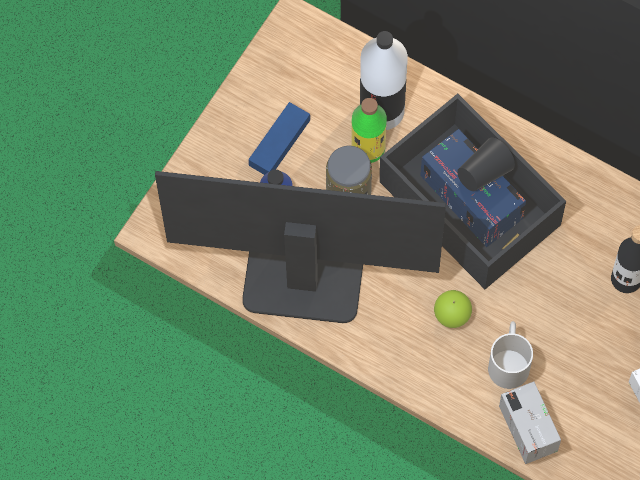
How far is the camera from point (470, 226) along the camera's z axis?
180.40 inches

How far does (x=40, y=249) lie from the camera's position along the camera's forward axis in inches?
215.29

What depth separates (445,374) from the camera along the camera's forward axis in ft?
14.735

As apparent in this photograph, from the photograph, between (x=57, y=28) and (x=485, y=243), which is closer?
(x=485, y=243)

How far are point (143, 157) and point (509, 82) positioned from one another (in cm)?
92.5

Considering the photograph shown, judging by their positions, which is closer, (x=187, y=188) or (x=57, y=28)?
(x=187, y=188)

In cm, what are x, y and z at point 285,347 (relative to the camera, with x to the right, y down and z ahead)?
(-7.7, 24.1, 537.4)

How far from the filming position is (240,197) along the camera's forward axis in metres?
4.232

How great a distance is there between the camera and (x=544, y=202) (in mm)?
4569

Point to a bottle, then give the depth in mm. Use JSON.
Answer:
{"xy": [369, 129], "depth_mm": 4523}

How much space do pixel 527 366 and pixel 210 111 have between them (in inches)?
32.49

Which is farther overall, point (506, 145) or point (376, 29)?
point (376, 29)

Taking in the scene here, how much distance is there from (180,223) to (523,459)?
0.769 metres

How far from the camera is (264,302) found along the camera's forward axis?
4538mm

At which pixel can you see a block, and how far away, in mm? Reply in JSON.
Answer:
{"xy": [279, 139], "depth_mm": 4642}

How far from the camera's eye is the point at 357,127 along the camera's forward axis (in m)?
4.531

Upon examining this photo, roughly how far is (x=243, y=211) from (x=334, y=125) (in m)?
0.463

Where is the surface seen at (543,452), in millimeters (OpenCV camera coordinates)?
(411, 390, 4397)

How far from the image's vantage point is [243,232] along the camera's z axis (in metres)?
4.384
